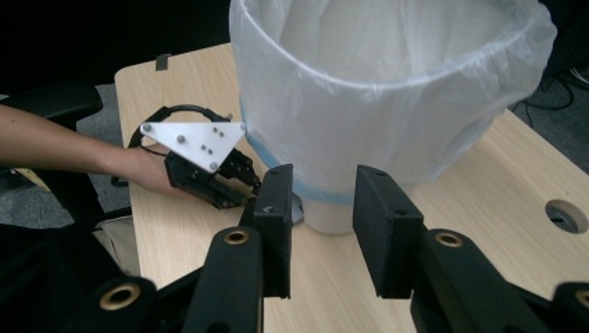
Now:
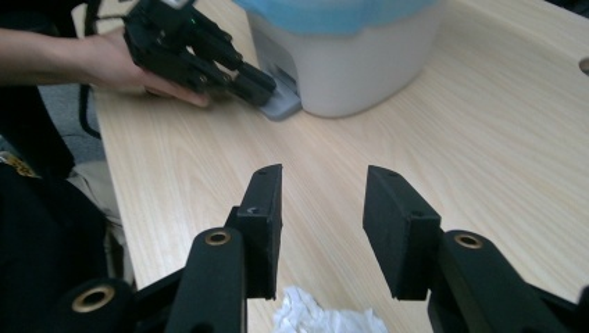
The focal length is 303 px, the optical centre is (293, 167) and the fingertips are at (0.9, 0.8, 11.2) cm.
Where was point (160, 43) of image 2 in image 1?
[194, 178]
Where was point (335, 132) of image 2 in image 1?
[328, 248]
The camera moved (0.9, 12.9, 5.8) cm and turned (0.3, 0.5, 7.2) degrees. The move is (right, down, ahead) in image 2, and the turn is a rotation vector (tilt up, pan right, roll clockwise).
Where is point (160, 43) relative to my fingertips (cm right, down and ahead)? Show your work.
In image 1: (194, 178)
Lens distortion: small
Without the rotation = (194, 178) rotated by (-0.3, -0.5, -7.2) degrees = (193, 192)
Disparity in y = 192 − 43 = 149 px
Pixels from centre = 192 − 167 = 25 px
Depth = (focal length × move down − pixels from centre × move ahead) ÷ disparity = (303 × 12.9 − 25 × 5.8) ÷ 149 = (3908.7 − 145) ÷ 149 = 3763.7 ÷ 149 = 25.3 cm
Right of the camera ≈ -11.2 cm
Down from the camera ≈ -10.4 cm
From the fingertips = (right, down, depth) − fingertips = (-11.2, -10.4, 25.3) − (0.9, 0.8, 11.2) = (-12.1, -11.2, 14.1) cm
Between the fingers? no
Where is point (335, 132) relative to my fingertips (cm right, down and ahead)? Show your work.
In image 1: (328, 248)
Lens distortion: small
Without the rotation = (328, 248) rotated by (-0.3, -0.5, -7.2) degrees = (335, 245)
Disparity in y = 245 − 132 = 113 px
Pixels from centre = 245 − 167 = 78 px
Depth = (focal length × move down − pixels from centre × move ahead) ÷ disparity = (303 × 12.9 − 78 × 5.8) ÷ 113 = (3908.7 − 452.4) ÷ 113 = 3456.3 ÷ 113 = 30.6 cm
Right of the camera = (x − centre x) × depth ÷ focal length = (335 − 293) × 30.6 ÷ 303 = 4.2 cm
Down from the camera = (y − centre y) × depth ÷ focal length = (132 − 167) × 30.6 ÷ 303 = -3.5 cm
From the fingertips = (right, down, depth) − fingertips = (4.2, -3.5, 30.6) − (0.9, 0.8, 11.2) = (3.3, -4.3, 19.4) cm
Between the fingers? no
